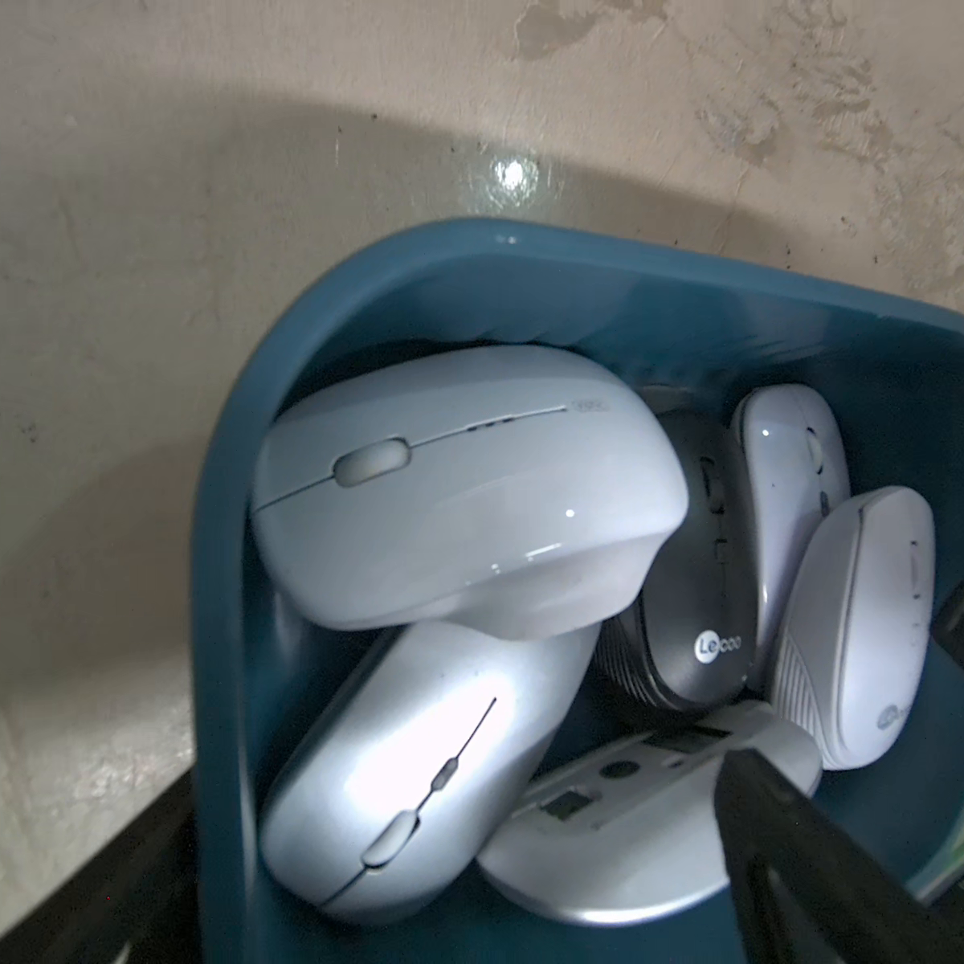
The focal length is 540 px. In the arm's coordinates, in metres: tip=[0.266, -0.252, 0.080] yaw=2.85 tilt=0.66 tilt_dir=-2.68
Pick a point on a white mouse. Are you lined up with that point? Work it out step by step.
White mouse: pixel (860, 600)
Going straight down, the gripper lands at: (379, 655)
Gap right in the image: about 0.124 m
Gap up in the image: about 0.011 m
Image right, in the arm's axes = (cos(yaw), sin(yaw)) = (cos(2.85), sin(2.85)) = (-0.958, 0.287)
Image up, in the arm's axes = (-sin(yaw), cos(yaw)) = (-0.287, -0.958)
Move = gap right * image right + gap up * image up = 0.124 * (-0.958, 0.287) + 0.011 * (-0.287, -0.958) = (-0.122, 0.025) m
New position = tip + move = (0.266, -0.252) + (-0.122, 0.025) = (0.144, -0.227) m
Distance to move = sqrt((-0.122)^2 + 0.025^2) = 0.125 m
Lined up (within 0.02 m)? 0.125 >= 0.02, so no
